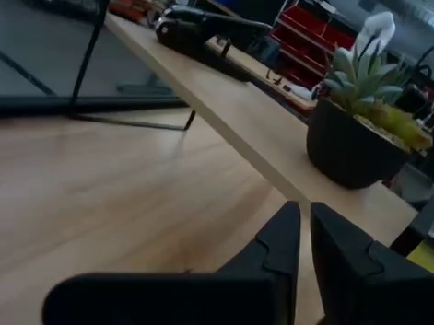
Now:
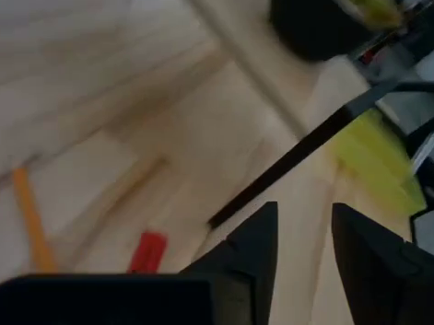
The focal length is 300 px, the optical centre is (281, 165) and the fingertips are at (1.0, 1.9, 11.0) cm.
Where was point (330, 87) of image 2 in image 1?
[377, 211]
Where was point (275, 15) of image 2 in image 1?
[314, 153]
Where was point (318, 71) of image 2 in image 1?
[363, 197]
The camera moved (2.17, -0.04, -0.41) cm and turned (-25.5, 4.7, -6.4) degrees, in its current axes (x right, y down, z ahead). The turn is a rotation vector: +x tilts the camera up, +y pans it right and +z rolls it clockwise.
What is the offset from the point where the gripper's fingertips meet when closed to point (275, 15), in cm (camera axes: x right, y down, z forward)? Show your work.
Match in image 1: (314, 153)
Lens distortion: small
Without the rotation = (314, 153) rotated by (25.5, -4.7, 6.4) degrees = (301, 11)
Disparity in x = 301 - 275 = 26 px
Pixels from centre = 301 - 281 = 20 px
Depth = (focal length * move right - pixels from centre * move ahead) / disparity = (300 * 2.17 - 20 * (-0.41)) / 26 = (651 - (-8.2)) / 26 = 659.2 / 26 = 25.4 cm
Right of the camera ≈ -0.5 cm
Down from the camera ≈ -13.0 cm
Offset = (right, down, depth) - fingertips = (-0.5, -13.0, 25.4) - (1.0, 1.9, 11.0) = (-1.5, -14.9, 14.4) cm
Between the fingers? no
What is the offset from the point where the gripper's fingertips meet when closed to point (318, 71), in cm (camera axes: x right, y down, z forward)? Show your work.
Match in image 1: (363, 197)
Lens distortion: small
Without the rotation = (363, 197) rotated by (25.5, -4.7, 6.4) degrees = (343, 68)
Disparity in x = 343 - 318 = 25 px
Pixels from centre = 343 - 281 = 62 px
Depth = (focal length * move right - pixels from centre * move ahead) / disparity = (300 * 2.17 - 62 * (-0.41)) / 25 = (651 - (-25.42)) / 25 = 676.42 / 25 = 27.1 cm
Right of the camera = (x - centre x) * depth / focal length = (318 - 281) * 27.1 / 300 = 3.3 cm
Down from the camera = (y - centre y) * depth / focal length = (71 - 165) * 27.1 / 300 = -8.5 cm
Offset = (right, down, depth) - fingertips = (3.3, -8.5, 27.1) - (1.0, 1.9, 11.0) = (2.3, -10.4, 16.1) cm
Between the fingers? no
